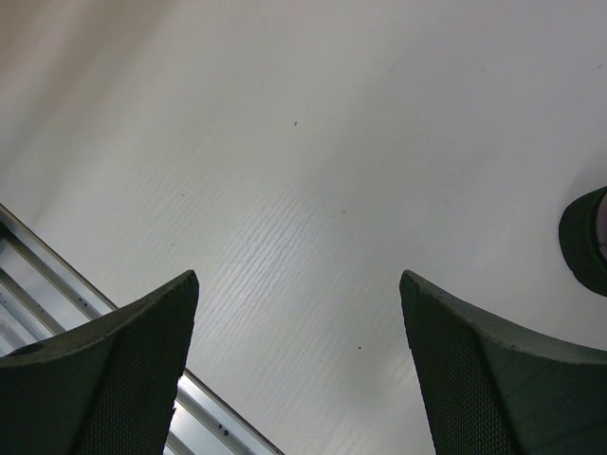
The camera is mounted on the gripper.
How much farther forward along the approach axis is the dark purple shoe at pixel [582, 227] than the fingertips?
6.3 centimetres.
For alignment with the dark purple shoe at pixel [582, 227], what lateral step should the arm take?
Right 17.4 centimetres.
